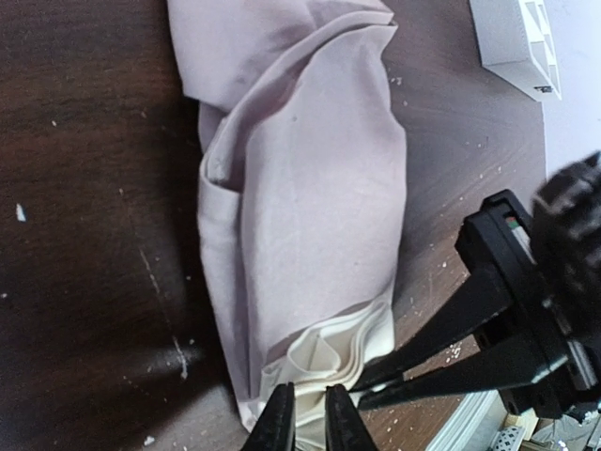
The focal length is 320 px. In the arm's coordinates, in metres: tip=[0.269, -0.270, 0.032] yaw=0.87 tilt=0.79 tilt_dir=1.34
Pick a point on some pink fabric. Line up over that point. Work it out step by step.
Pink fabric: pixel (301, 192)
Spot straight below the gripper: (268, 367)
Offset right in the picture: about 0.003 m
Offset up in the picture: about 0.065 m
Picture right, in the arm's axes = (cos(yaw), sin(yaw)) = (cos(0.87), sin(0.87)) = (0.645, 0.764)
Picture up, in the arm's axes = (-sin(yaw), cos(yaw)) = (-0.764, 0.645)
Move = offset right * picture right + offset up * picture up = 0.003 * (0.645, 0.764) + 0.065 * (-0.764, 0.645) = (-0.048, 0.044) m
New position = tip + move = (0.269, -0.270) + (-0.048, 0.044) = (0.221, -0.226) m
Length of the move = sqrt((-0.048)^2 + 0.044^2) = 0.065 m
Lined up before moving (within 0.02 m)? 0.065 >= 0.02, so no
